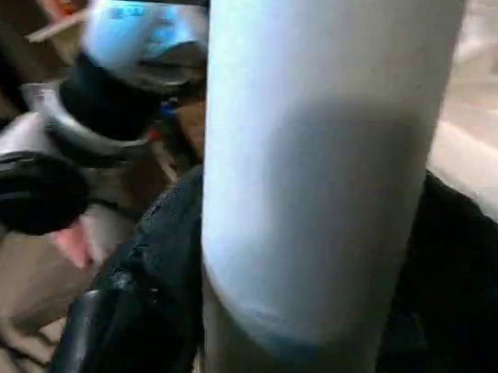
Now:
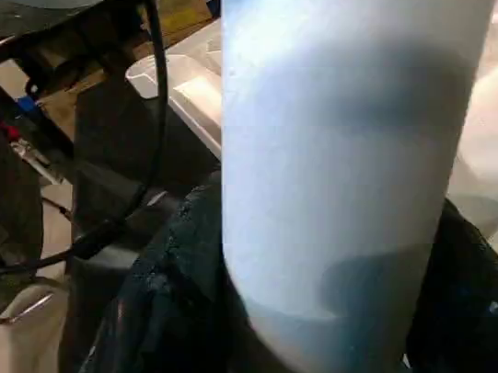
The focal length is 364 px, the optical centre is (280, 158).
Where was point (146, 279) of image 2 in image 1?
on the gripper
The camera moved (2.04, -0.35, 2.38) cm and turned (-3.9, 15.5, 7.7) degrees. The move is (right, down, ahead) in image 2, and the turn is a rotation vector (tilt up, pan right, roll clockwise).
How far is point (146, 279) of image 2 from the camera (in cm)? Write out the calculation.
Same point in image 1: it moves with the camera, so can't triangulate
Depth by eye ~ 6.3 cm
